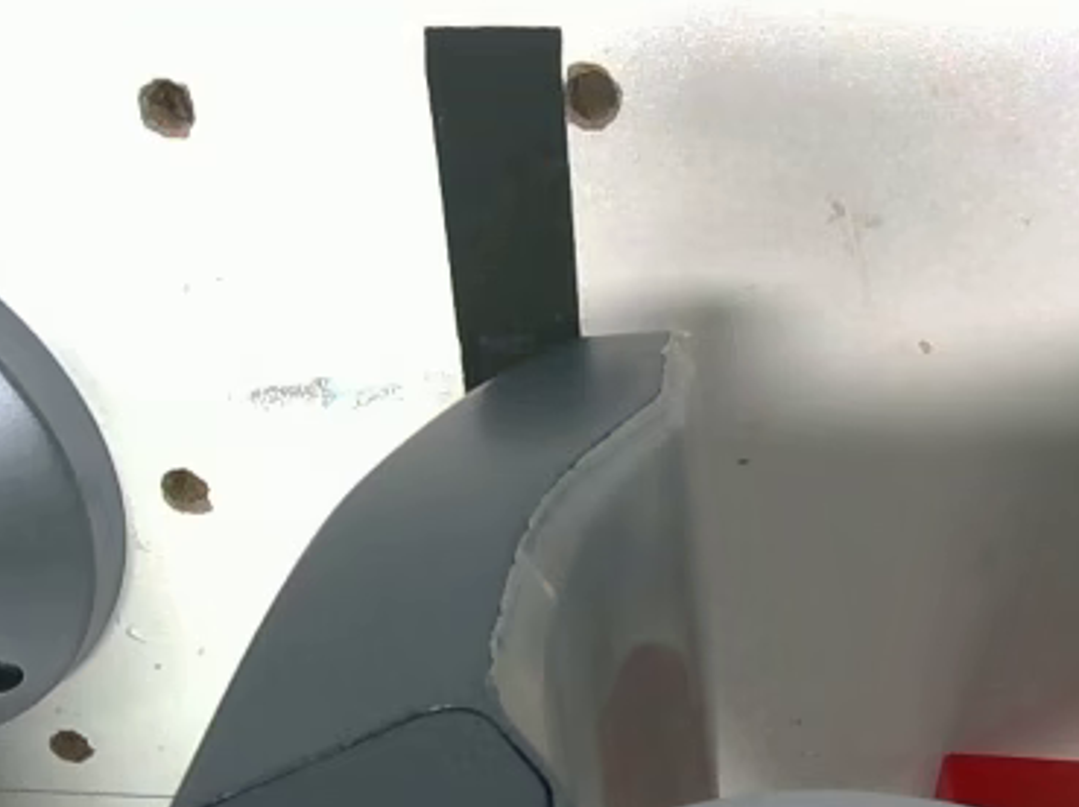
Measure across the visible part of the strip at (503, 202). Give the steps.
True span ≈ 2.0 cm
Endpoints: (443, 209), (571, 196)
Apparent span = √((571 - 443)² + (209 - 196)²) = 129 px
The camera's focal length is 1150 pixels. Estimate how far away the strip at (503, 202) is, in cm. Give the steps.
Depth = focal length × true span / apparent span = 1150 × 2.0 / 129 = 17.8 cm
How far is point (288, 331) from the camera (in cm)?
18.6
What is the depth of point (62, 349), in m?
0.190
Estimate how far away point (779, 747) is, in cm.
21.9
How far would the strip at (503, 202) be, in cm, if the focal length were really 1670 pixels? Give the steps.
Depth = focal length × true span / apparent span = 1670 × 2.0 / 129 = 25.9 cm
